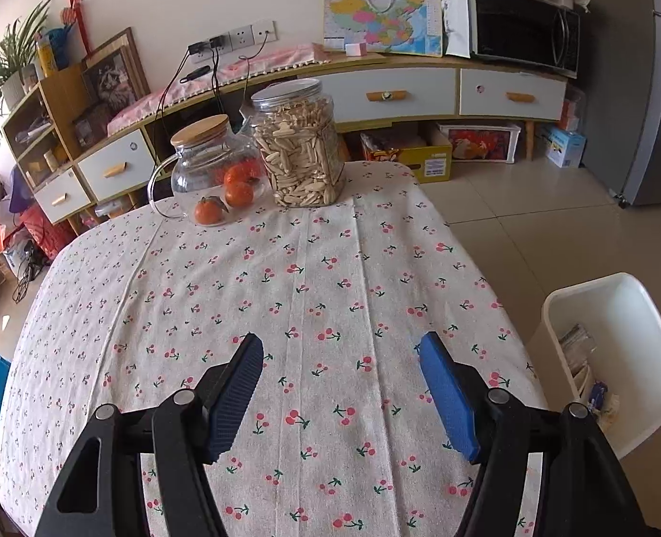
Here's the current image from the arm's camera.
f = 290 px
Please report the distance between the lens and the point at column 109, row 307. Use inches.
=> Depth: 11.9 inches.
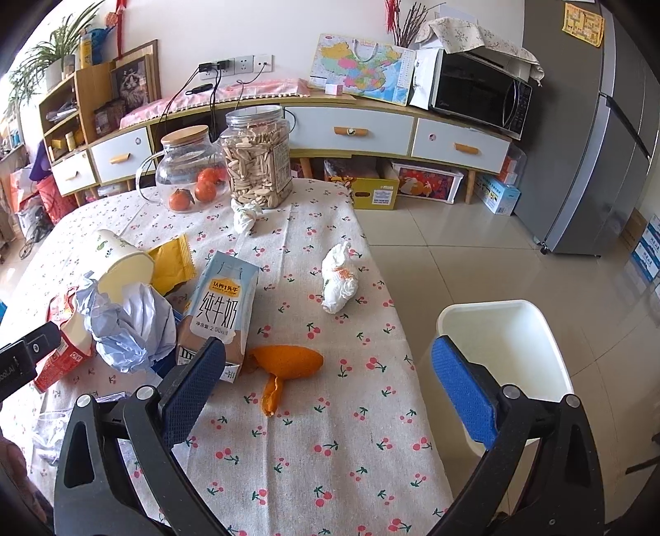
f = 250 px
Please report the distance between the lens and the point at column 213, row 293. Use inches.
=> Depth: 7.8 inches.
